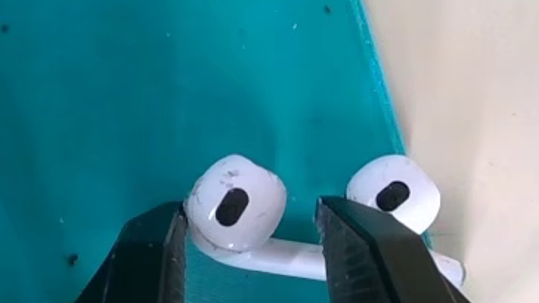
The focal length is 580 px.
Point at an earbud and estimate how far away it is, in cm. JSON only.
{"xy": [237, 204], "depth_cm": 9.5}
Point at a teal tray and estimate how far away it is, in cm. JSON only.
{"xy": [50, 37], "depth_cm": 10.2}
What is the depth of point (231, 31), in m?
0.11
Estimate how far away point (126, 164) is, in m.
0.11
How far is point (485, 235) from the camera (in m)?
0.13
